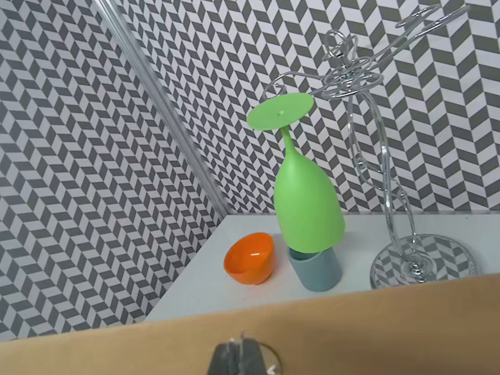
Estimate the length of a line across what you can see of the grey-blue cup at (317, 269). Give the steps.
Physical size ≈ 8.0 cm
Edge pixels: (294, 269), (341, 269)
Apparent size = 341 − 294 = 47 px
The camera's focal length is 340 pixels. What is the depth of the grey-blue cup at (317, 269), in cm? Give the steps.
Distance = focal length × physical size ÷ apparent size = 340 × 8.0 ÷ 47 = 57.9 cm
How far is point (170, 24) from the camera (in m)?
0.741
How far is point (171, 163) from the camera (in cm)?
91.1
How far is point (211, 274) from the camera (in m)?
0.765
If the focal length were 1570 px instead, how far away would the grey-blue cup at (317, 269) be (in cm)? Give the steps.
Distance = focal length × physical size ÷ apparent size = 1570 × 8.0 ÷ 47 = 267.2 cm
